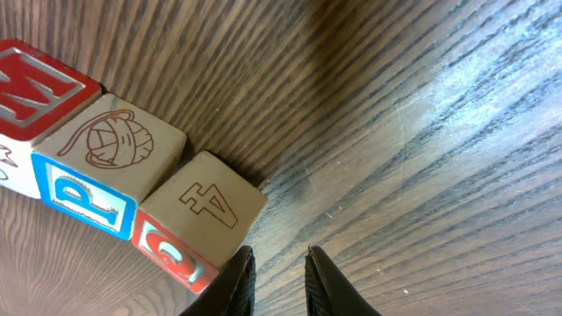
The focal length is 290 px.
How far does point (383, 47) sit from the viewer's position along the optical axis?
0.07 m

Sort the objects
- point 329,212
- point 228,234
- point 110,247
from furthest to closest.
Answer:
1. point 110,247
2. point 329,212
3. point 228,234

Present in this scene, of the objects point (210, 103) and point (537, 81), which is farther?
point (210, 103)

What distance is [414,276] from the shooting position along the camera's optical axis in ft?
0.40

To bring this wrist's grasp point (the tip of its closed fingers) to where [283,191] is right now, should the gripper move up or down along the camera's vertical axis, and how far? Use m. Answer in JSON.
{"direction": "up", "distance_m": 0.022}

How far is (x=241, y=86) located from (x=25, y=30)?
0.07 metres

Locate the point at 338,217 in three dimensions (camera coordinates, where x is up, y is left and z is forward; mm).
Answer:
(-23, -23, 109)

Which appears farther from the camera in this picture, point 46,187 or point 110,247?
point 110,247

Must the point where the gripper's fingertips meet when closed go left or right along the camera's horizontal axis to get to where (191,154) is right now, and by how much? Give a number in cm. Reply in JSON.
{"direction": "left", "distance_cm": 3.2}

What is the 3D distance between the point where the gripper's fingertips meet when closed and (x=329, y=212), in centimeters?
2.7

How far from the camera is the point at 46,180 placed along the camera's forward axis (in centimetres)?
7.9

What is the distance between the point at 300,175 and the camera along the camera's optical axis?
98 mm

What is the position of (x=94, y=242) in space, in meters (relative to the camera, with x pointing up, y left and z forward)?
(-0.057, 0.122, 0.187)

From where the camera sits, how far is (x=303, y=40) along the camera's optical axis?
0.07 meters

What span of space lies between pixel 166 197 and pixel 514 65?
3.58 inches

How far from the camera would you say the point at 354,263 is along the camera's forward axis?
12.8 cm

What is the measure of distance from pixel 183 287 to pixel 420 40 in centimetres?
20.7

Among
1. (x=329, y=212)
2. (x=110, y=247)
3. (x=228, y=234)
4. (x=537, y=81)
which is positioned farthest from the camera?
(x=110, y=247)

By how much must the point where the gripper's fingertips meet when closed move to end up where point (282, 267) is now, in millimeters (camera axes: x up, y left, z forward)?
(-22, -2, 51)

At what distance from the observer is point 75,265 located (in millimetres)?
228

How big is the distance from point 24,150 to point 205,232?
0.05 m

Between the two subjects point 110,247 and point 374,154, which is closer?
point 374,154

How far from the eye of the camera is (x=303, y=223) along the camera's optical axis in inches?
4.59

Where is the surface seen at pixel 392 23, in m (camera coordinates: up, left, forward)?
(0.029, -0.024, 0.061)

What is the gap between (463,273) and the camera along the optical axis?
0.11m

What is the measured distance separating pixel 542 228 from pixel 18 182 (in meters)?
0.16

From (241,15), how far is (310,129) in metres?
0.04
